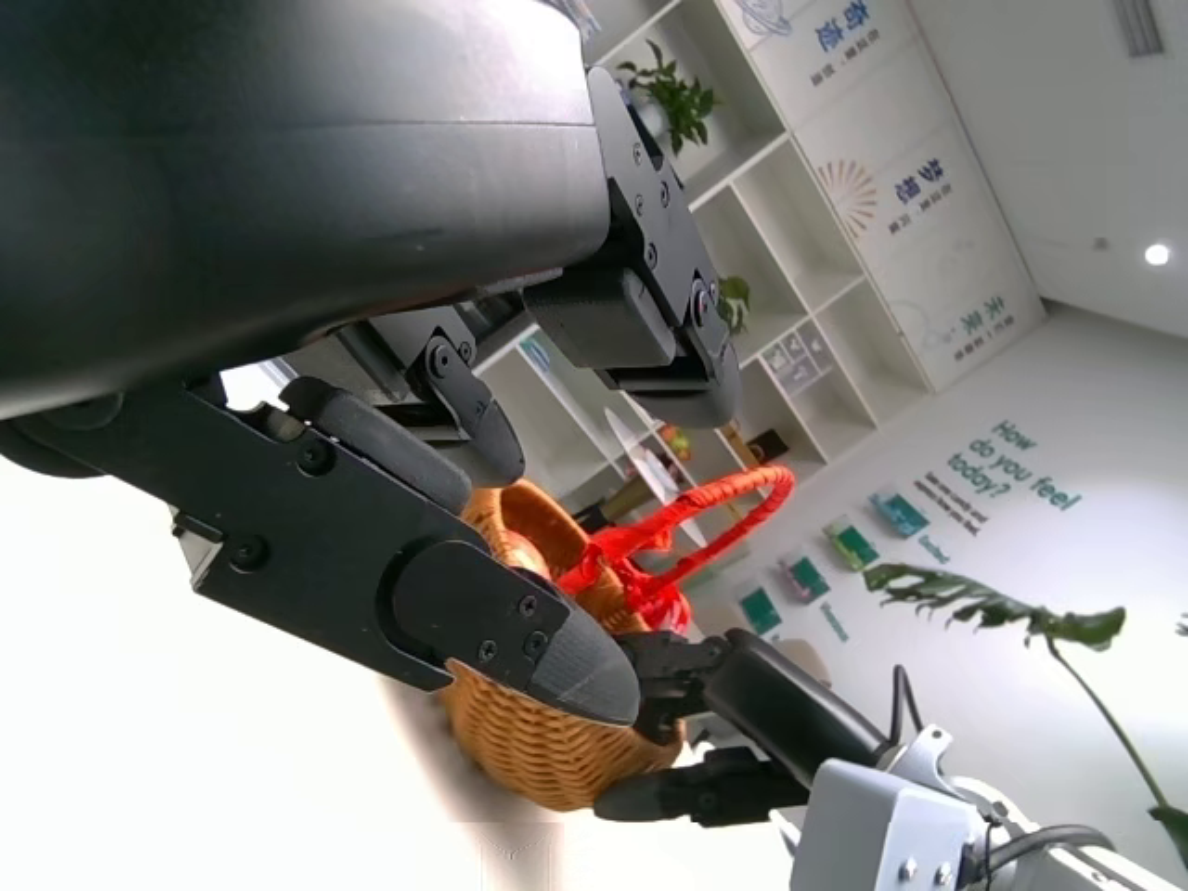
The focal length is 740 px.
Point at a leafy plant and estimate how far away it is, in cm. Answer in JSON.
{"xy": [687, 103], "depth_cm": 334.1}
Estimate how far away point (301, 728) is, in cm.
28.4
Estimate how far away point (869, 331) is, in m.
3.966
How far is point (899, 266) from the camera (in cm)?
360.3
